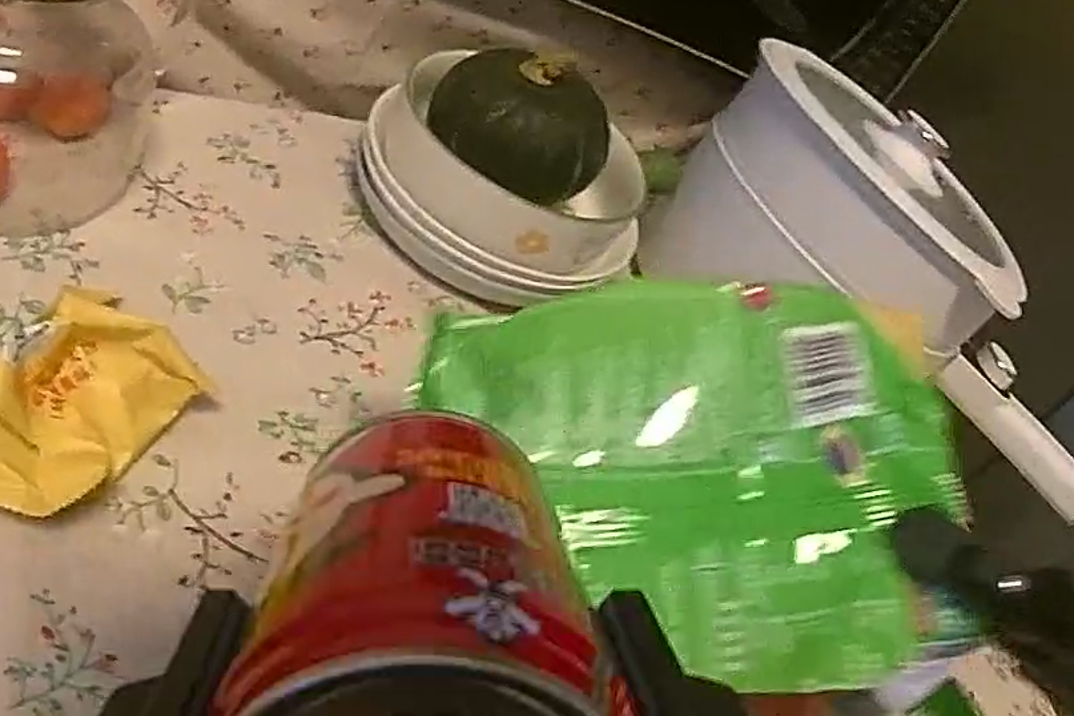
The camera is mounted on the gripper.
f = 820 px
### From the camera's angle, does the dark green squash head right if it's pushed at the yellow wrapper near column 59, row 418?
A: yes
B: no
B

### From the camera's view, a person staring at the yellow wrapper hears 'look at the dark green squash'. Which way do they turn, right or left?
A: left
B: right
B

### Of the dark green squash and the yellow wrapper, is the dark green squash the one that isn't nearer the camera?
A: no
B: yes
B

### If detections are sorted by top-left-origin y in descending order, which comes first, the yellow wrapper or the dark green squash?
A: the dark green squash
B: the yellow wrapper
B

